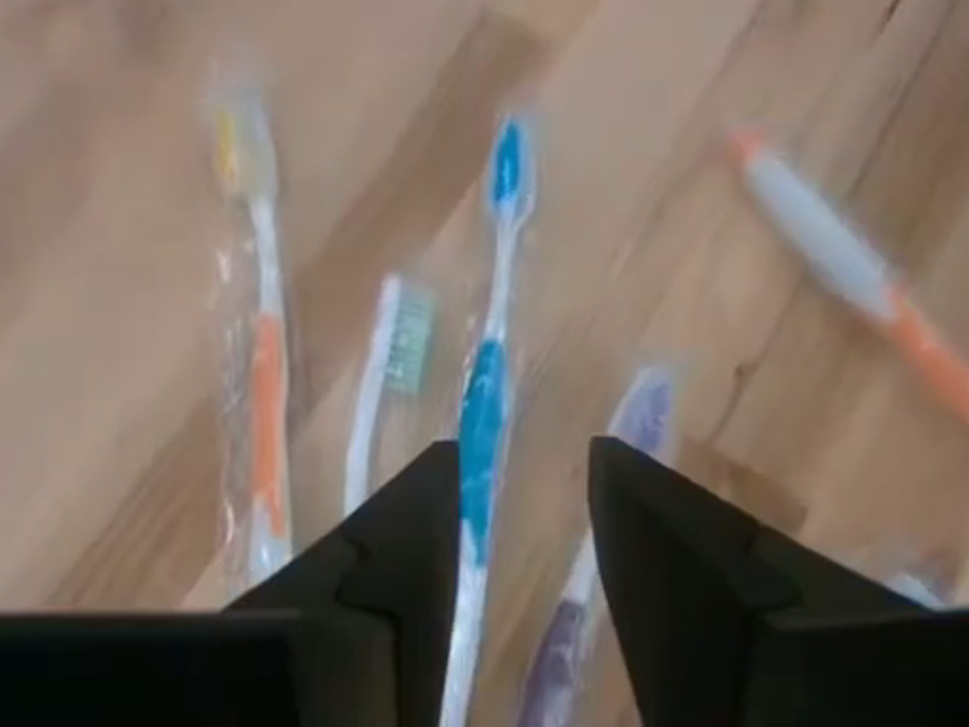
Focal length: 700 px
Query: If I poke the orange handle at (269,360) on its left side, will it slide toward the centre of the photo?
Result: Yes
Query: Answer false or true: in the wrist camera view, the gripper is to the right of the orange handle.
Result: True
